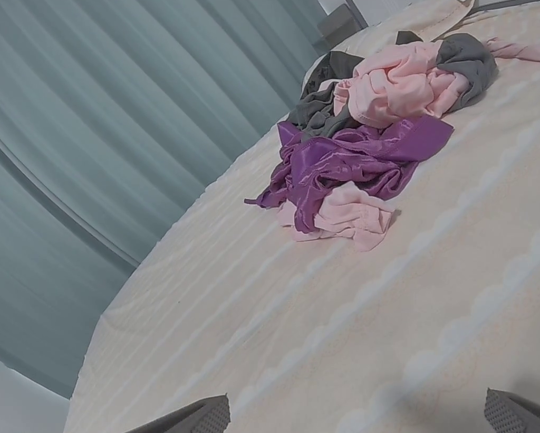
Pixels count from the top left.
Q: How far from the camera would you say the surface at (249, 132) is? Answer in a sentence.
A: From the lens, the surface at (249, 132) is about 1.476 meters away.
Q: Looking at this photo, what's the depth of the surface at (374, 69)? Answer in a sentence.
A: The distance from the camera to the surface at (374, 69) is 0.334 meters.
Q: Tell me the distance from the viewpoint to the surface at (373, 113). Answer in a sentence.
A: The photo places the surface at (373, 113) at a depth of 0.309 meters.
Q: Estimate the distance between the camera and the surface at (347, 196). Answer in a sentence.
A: The estimated depth of the surface at (347, 196) from the camera is 0.238 meters.
